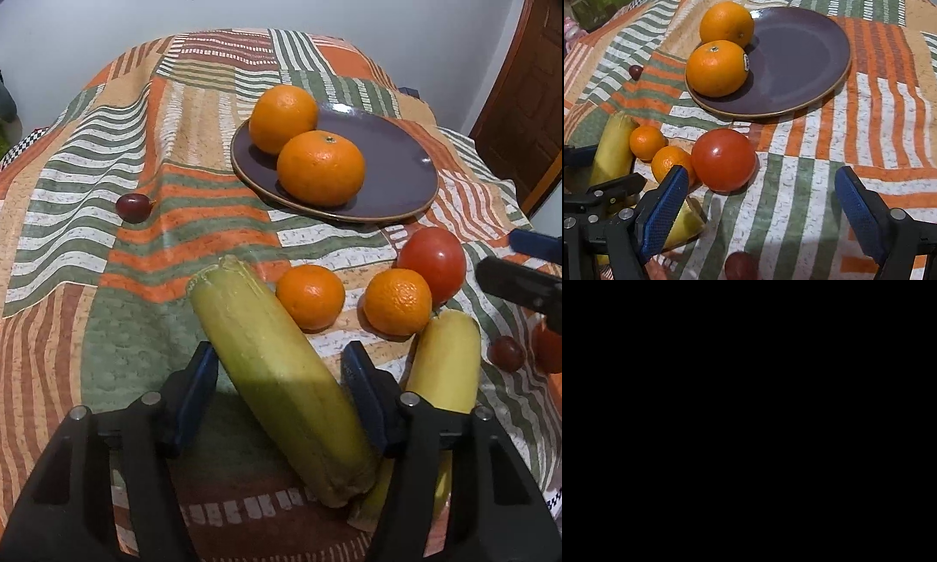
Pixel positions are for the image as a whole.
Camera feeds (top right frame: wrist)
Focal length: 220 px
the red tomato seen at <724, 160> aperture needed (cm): 4.6
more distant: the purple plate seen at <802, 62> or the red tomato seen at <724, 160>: purple plate
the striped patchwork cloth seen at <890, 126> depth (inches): 6.9
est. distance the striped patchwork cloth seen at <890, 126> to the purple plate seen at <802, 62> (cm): 11.3
